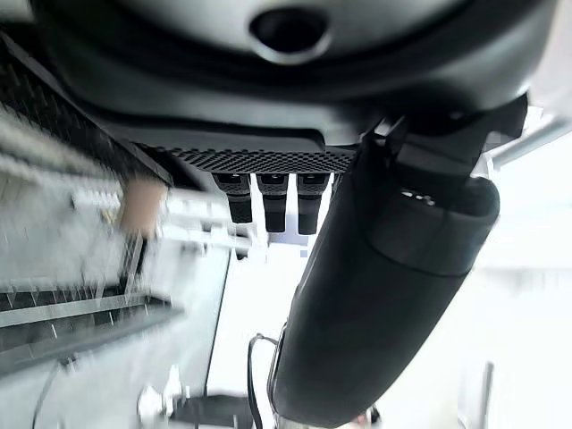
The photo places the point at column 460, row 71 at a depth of 5 centimetres.
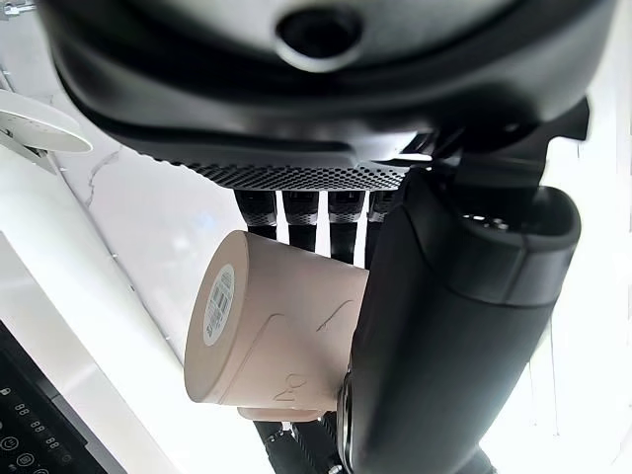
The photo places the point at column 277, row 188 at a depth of 10 centimetres.
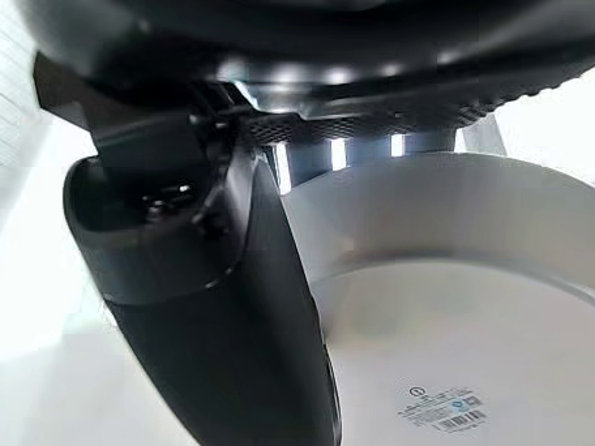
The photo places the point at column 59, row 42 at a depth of 5 centimetres.
